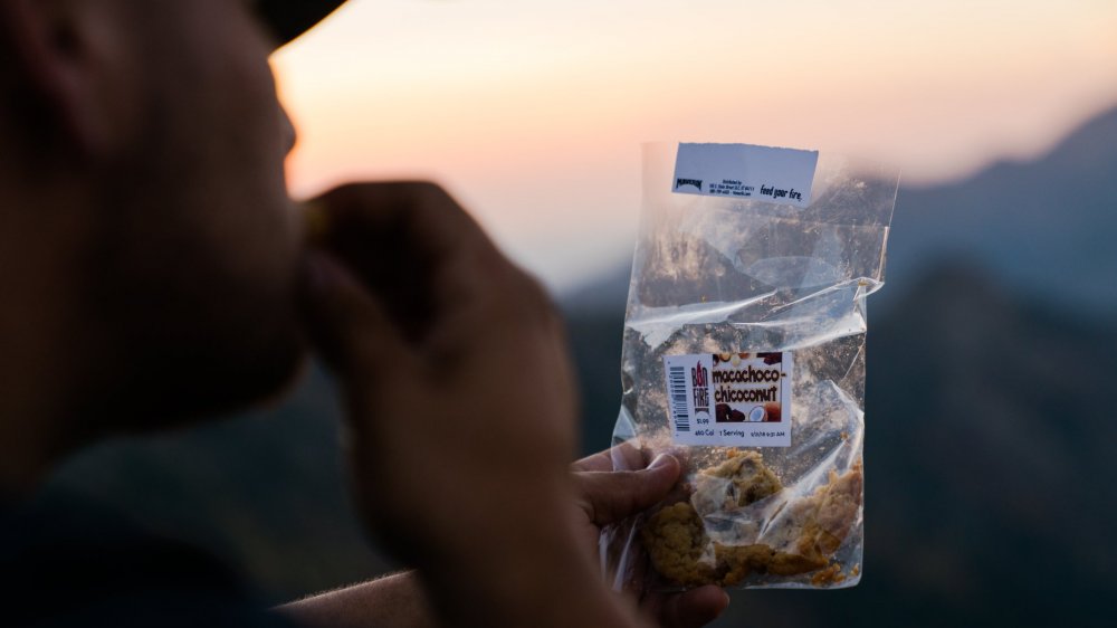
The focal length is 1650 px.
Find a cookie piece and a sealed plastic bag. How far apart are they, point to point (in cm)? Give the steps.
Cookie piece: pixel (734, 483), depth: about 67.8 cm
Sealed plastic bag: pixel (748, 365), depth: about 68.3 cm
Offset in the image plane: about 4.9 cm
Depth offset = 68.3 - 67.8 = 0.5 cm
Total distance = sqrt(offset in the image plane^2 + depth offset^2) = sqrt(4.9^2 + 0.5^2) = 4.9 cm
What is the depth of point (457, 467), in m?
0.479
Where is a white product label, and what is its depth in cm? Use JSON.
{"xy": [746, 172], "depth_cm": 68.1}
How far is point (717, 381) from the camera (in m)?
0.683
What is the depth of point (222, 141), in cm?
49.2
